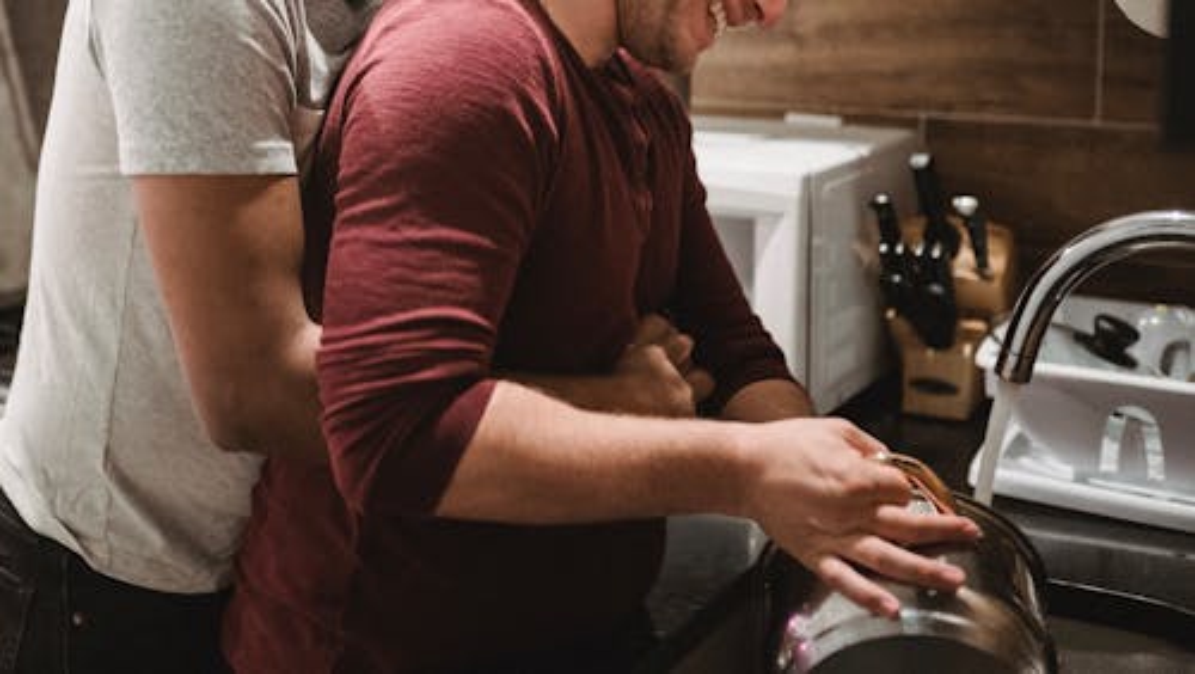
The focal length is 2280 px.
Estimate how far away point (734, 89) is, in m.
2.70
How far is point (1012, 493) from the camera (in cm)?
214.1
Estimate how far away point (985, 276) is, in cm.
234.9
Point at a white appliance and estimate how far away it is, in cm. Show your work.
Location: (809, 237)
Opposite edges: (777, 120), (849, 395)
Apparent span = √((849 - 777)² + (395 - 120)²) = 284 px
True span ≈ 29.0 cm
Depth = focal length × true span / apparent span = 2280 × 29.0 / 284 = 232.8 cm
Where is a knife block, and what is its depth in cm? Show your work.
Location: (969, 273)
Opposite edges: (918, 216), (1012, 307)
Apparent span = √((1012 - 918)² + (307 - 216)²) = 131 px
True span ≈ 13.5 cm
Depth = focal length × true span / apparent span = 2280 × 13.5 / 131 = 235.0 cm
